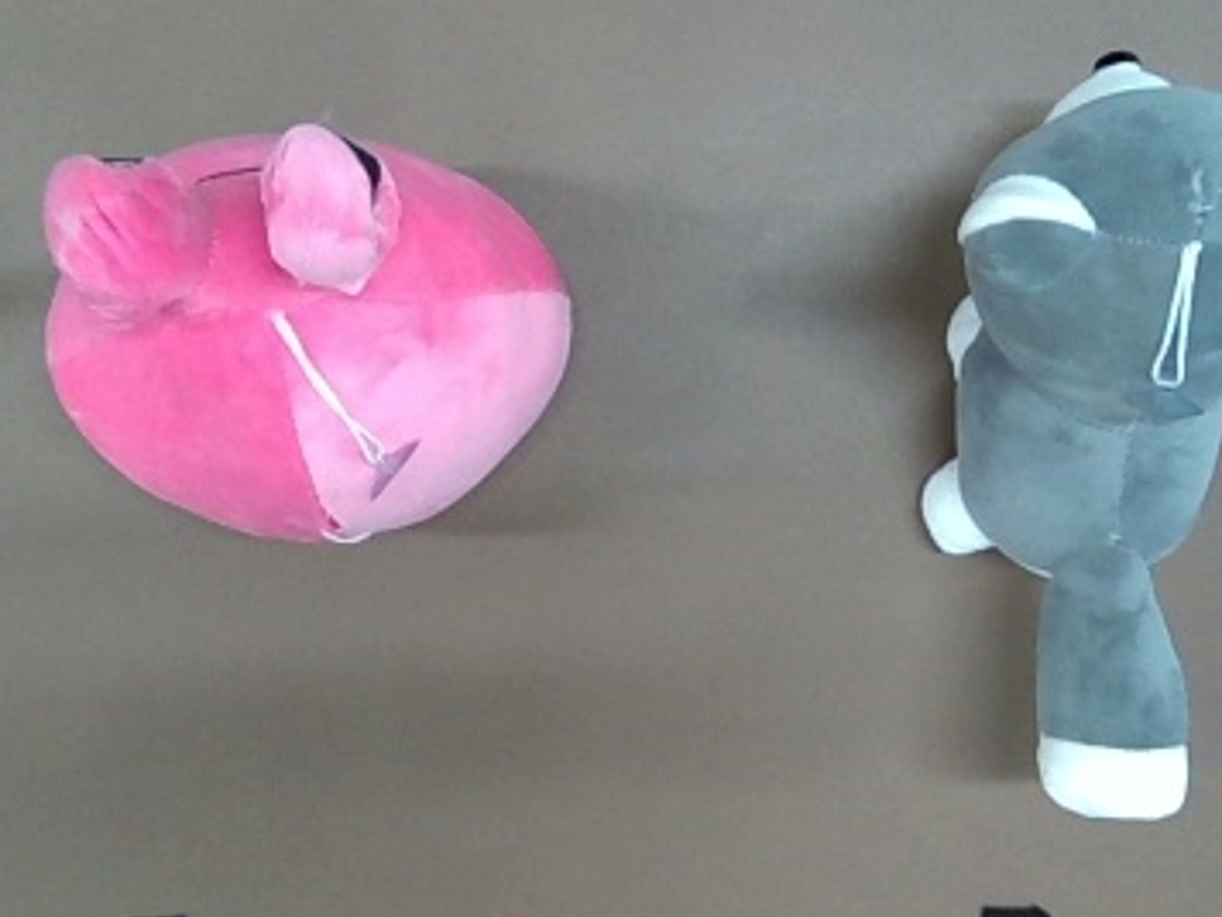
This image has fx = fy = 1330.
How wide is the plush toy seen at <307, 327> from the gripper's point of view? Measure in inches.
7.1 in
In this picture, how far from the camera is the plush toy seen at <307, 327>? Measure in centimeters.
41.4 cm
